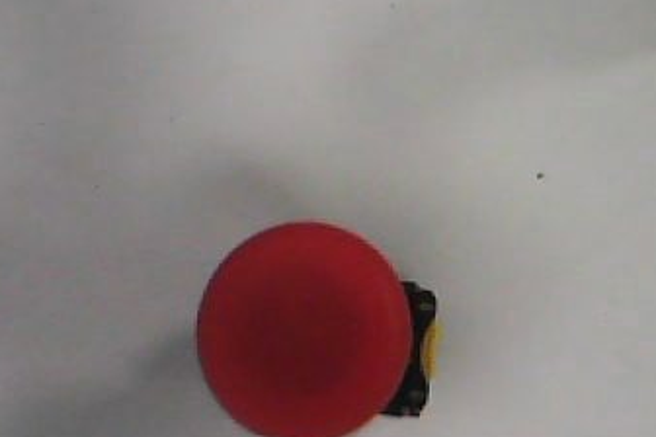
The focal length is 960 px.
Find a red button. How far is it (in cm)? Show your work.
Location: (303, 320)
Edge pixels: (198, 332), (410, 332)
Size in the image = 410 - 198 = 212 px
True size ≈ 4.0 cm
Depth = focal length * true size / size in the image = 960 * 4.0 / 212 = 18.1 cm
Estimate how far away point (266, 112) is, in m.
0.269
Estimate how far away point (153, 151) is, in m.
0.269
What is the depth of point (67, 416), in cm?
25.8
